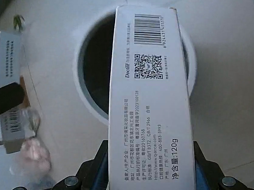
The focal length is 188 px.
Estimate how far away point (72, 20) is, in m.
0.656
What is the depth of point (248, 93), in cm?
50.1
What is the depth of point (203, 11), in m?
0.504
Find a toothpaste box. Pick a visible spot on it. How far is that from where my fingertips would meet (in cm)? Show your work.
Where the fingertips would meet: pixel (150, 148), depth ~ 12.9 cm
Toothpaste box: pixel (150, 119), depth ~ 10.1 cm
Ahead = object depth - fingertip depth = 10.1 - 12.9 = -2.8 cm
Right of the fingertips ~ 0.0 cm
Down from the fingertips ~ -2.4 cm
Straight-line distance = sqrt(ahead**2 + right**2 + down**2) = sqrt((-2.8)**2 + 0.0**2 + (-2.4)**2) = 3.7 cm
